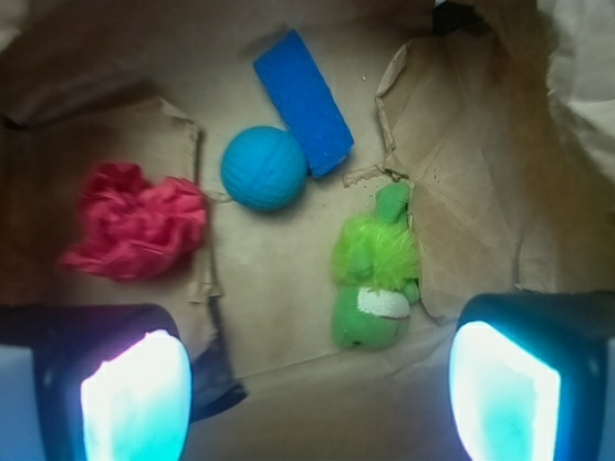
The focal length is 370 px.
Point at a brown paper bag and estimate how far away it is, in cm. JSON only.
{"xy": [503, 152], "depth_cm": 18.8}
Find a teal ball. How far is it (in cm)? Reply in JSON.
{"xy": [262, 167], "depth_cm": 15.5}
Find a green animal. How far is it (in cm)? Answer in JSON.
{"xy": [376, 274], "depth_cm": 15.8}
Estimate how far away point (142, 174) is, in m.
0.18
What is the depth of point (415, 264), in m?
0.17
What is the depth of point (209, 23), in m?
0.18
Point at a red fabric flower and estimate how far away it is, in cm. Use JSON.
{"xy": [136, 220], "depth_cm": 14.3}
